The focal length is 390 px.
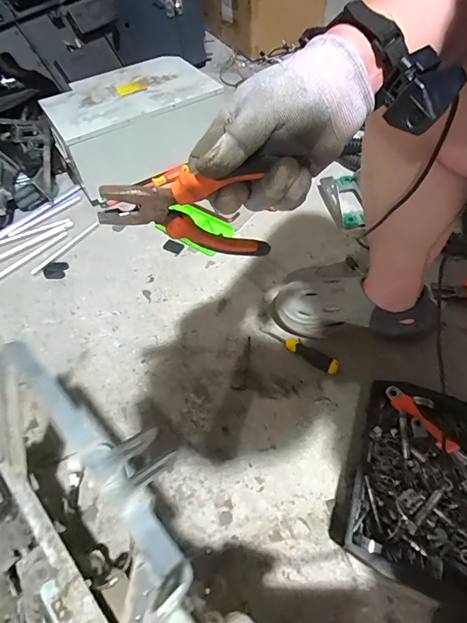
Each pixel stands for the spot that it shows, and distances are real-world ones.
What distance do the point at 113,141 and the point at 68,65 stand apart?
0.473m

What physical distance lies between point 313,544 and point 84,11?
4.754 feet

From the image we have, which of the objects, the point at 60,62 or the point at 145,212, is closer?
the point at 145,212

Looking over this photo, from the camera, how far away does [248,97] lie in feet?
0.793

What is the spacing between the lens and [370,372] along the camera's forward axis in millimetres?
727

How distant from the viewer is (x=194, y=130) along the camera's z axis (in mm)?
1046

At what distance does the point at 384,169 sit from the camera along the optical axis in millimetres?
473

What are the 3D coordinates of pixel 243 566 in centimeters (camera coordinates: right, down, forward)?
(1.4, 35.0, 59.3)

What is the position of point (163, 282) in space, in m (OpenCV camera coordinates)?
(-0.156, -0.069, 0.871)

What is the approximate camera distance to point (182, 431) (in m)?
0.727

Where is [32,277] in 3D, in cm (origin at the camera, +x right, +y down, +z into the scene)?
(-47.0, -8.4, 90.8)

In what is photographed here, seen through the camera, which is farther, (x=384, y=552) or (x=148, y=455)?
(x=148, y=455)

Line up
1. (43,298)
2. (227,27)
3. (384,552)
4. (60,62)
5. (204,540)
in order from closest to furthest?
(384,552) < (204,540) < (43,298) < (60,62) < (227,27)

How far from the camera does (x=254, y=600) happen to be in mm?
571

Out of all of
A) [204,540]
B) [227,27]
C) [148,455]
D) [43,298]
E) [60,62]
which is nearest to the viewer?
[204,540]

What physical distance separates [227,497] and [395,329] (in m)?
0.409

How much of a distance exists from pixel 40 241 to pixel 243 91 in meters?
0.866

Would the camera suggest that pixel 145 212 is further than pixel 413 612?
No

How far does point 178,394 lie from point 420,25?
0.645m

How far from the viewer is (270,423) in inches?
27.66

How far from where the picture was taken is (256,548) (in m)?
0.605

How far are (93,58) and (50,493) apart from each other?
4.219 ft

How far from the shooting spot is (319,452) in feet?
2.188
